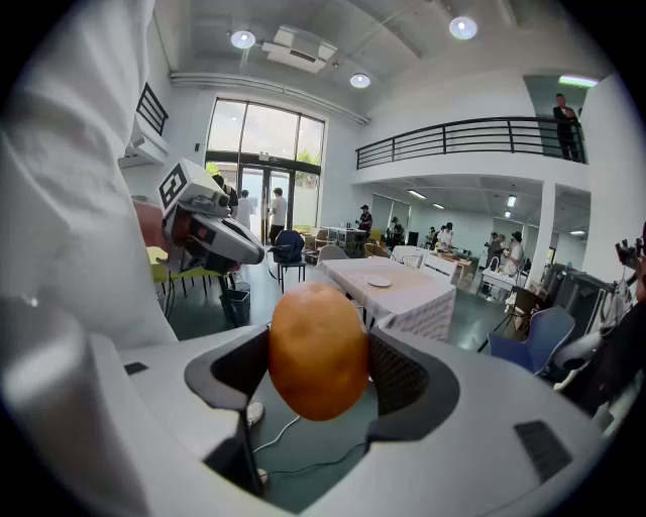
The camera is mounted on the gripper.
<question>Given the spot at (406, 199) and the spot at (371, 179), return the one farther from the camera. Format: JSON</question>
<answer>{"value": "spot at (406, 199)"}</answer>
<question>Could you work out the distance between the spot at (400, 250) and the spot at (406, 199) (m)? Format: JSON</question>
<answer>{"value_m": 5.46}</answer>
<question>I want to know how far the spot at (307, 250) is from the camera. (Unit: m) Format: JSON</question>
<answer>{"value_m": 4.01}</answer>
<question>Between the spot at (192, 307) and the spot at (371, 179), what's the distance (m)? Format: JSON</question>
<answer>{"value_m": 5.35}</answer>
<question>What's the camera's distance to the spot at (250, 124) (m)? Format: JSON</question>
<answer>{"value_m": 3.34}</answer>
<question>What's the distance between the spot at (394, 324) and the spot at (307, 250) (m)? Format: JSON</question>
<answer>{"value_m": 3.55}</answer>
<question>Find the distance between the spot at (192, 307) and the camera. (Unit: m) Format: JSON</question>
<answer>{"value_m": 1.41}</answer>
